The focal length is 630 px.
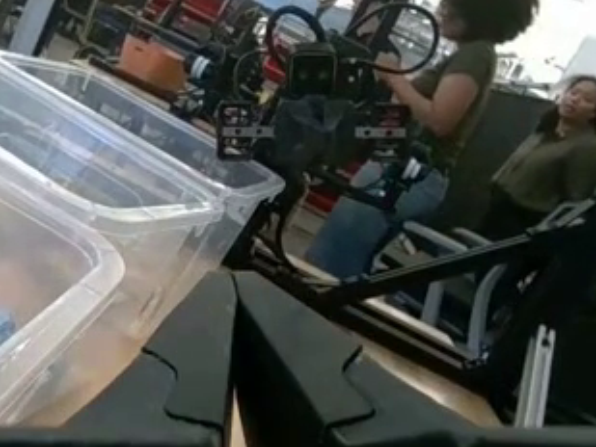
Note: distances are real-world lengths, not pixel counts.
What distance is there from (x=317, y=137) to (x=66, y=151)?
0.720 ft

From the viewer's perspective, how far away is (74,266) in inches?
10.03

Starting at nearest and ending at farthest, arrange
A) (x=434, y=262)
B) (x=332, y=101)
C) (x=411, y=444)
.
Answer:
(x=411, y=444), (x=332, y=101), (x=434, y=262)

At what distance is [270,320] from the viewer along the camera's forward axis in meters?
0.086

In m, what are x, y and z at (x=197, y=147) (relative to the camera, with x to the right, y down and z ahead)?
(-0.103, -0.077, 0.625)

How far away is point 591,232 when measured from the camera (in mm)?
765

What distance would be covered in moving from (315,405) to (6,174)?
23.5cm

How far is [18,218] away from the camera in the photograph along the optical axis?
260 millimetres

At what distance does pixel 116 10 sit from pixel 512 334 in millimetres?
4561

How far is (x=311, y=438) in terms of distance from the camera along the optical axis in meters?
0.067

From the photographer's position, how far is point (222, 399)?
0.064 metres

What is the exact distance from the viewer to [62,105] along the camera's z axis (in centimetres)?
50.6

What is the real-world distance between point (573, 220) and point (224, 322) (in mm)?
753

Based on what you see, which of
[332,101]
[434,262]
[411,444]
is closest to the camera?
[411,444]

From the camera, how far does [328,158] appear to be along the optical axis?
0.578 metres

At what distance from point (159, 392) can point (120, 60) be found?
1.995 meters

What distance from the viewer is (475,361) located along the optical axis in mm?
833

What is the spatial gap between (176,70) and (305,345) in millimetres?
1954

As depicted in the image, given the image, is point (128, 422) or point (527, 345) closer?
point (128, 422)

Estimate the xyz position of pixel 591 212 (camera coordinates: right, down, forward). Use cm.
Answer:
(31.8, -1.3, 76.2)

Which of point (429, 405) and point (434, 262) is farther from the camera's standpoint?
point (434, 262)

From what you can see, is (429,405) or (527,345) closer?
(429,405)

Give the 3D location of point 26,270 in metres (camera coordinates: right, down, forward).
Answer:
(-0.124, 0.022, 0.269)
